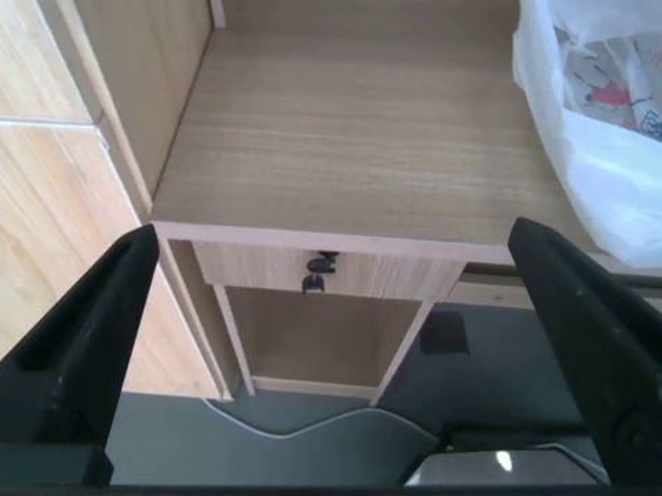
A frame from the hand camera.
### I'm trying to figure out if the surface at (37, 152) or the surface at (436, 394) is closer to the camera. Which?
The surface at (37, 152)

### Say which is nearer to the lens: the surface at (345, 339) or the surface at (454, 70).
The surface at (454, 70)

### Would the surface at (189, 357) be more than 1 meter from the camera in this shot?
No

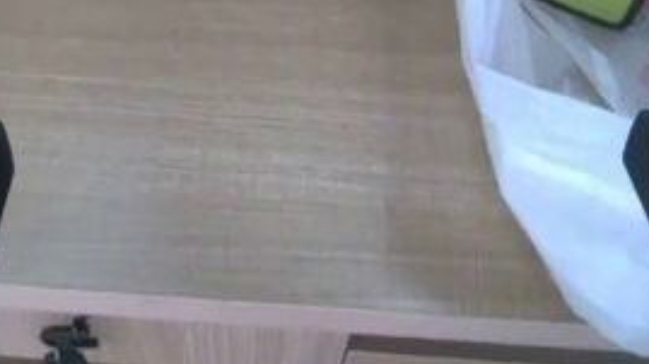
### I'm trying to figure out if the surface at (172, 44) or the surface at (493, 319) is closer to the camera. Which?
The surface at (493, 319)

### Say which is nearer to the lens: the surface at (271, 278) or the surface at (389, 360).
The surface at (271, 278)

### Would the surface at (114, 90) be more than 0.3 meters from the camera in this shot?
Yes

